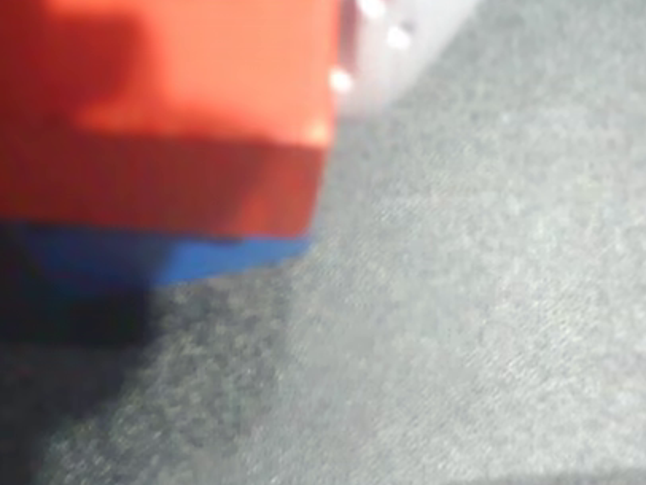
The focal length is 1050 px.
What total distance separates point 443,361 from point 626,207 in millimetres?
30

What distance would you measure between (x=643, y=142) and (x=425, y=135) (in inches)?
1.07

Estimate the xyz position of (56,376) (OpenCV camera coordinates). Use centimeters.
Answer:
(-2.9, 1.4, 11.2)

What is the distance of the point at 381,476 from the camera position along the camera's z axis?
4.41 inches

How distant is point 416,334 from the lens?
11.7cm

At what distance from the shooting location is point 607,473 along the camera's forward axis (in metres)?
0.114

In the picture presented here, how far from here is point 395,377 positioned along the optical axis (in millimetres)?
115

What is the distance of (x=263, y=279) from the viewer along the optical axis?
117 millimetres

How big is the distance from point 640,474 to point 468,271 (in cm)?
3.0

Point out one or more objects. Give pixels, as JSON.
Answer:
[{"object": "bright blue cube", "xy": [169, 258]}, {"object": "small matte red cube", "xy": [137, 46]}]

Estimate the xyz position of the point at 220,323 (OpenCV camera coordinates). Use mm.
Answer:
(-11, 9, 115)

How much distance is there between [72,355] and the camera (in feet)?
0.369

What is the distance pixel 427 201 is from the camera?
4.76 inches

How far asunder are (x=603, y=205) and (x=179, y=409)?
2.16 inches

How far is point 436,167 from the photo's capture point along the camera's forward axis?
0.122 metres
